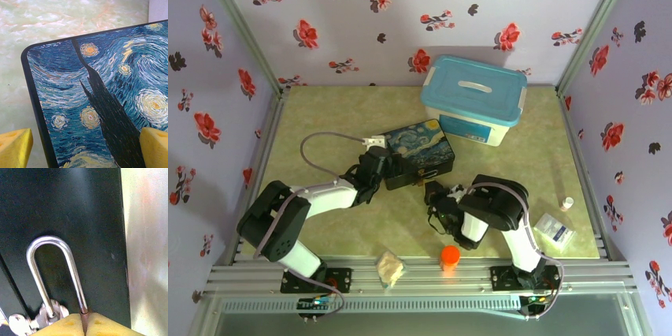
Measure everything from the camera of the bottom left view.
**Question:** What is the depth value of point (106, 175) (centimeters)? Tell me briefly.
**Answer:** Relative to the camera, point (106, 175) sits at a depth of 7.8 cm.

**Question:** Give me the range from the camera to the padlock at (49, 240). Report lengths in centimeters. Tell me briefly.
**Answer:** From the viewpoint of this photo, the padlock at (49, 240) is 8.4 cm away.

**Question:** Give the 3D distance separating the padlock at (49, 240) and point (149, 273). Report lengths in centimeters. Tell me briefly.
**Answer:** The estimated distance from point (149, 273) to the padlock at (49, 240) is 5.3 cm.

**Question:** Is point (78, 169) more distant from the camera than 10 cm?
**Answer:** No

